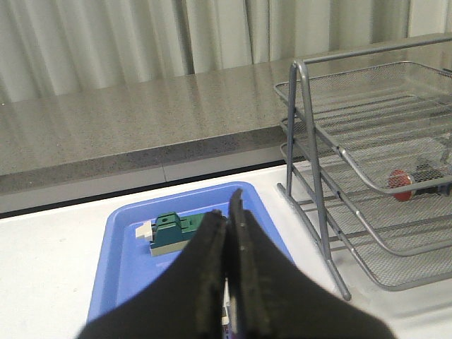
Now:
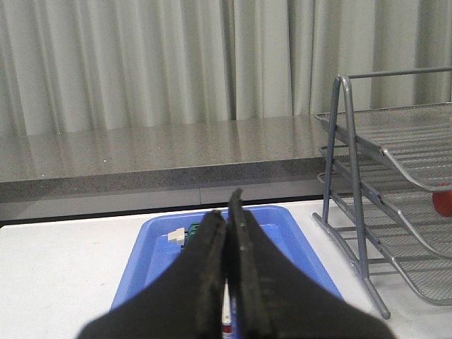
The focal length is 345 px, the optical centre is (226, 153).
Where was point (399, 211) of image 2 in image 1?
[357, 211]
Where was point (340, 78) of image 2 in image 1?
[296, 64]
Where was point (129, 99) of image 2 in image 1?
[74, 59]
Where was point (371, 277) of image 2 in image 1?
[332, 254]
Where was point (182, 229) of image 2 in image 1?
[149, 222]
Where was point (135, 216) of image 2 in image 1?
[97, 203]
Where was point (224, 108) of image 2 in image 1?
[181, 61]
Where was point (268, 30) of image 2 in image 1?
out of view
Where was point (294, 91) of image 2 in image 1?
[253, 37]
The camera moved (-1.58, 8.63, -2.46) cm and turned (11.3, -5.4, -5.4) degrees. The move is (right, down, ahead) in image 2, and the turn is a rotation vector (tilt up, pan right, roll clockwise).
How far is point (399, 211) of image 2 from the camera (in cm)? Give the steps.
Match in image 1: (357, 211)
Lens distortion: small
Corrected for the turn = (357, 211) rotated by (-11.3, 5.4, 5.4) degrees = (395, 304)
Shift in y = 304 - 211 = 93 px
Pixels from centre = 304 - 153 = 151 px
Depth = (focal length × move down - pixels from centre × move ahead) / shift = (345 × 8.63 - 151 × (-2.46)) / 93 = (2977.35 - (-371.46)) / 93 = 3348.81 / 93 = 36.0 cm
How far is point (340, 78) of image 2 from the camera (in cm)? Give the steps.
Match in image 1: (296, 64)
Lens distortion: small
Corrected for the turn = (296, 64) rotated by (-11.3, 5.4, 5.4) degrees = (333, 141)
Shift in y = 141 - 78 = 63 px
Pixels from centre = 141 - 153 = -12 px
Depth = (focal length × move down - pixels from centre × move ahead) / shift = (345 × 8.63 - (-12) × (-2.46)) / 63 = (2977.35 - 29.52) / 63 = 2947.83 / 63 = 46.8 cm
